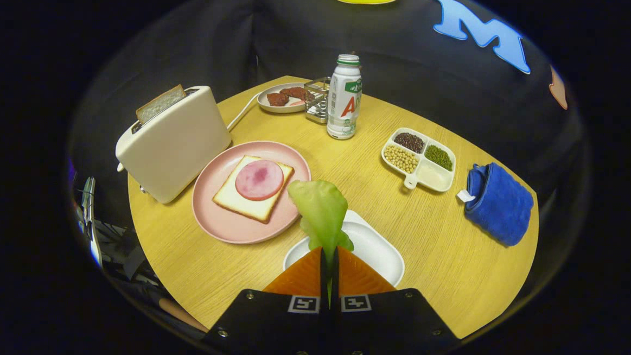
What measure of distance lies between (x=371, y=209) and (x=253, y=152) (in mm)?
243

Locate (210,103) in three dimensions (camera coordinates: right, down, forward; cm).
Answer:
(-19.8, -15.5, 26.1)

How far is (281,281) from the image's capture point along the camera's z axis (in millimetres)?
87

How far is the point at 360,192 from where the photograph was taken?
0.928 ft

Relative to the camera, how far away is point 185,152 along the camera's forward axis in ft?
0.846

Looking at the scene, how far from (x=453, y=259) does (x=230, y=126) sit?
566mm

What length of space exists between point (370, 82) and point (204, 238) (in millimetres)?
675

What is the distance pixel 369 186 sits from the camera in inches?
11.40

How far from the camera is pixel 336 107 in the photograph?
0.301m

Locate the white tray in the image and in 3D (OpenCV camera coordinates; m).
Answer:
[377,248], at (0.082, 0.109, 0.210)

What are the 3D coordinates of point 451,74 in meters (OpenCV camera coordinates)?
(0.385, -0.355, 0.312)

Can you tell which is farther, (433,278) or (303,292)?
(433,278)

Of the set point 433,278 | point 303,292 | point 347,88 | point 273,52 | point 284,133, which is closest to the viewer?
point 303,292

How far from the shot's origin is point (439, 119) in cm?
45.3

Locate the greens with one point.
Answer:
[320,210]

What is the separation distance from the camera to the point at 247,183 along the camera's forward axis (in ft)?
0.895

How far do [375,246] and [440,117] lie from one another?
1.716 ft

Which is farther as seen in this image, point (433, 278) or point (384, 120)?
point (384, 120)

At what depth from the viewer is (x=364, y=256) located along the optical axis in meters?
0.208
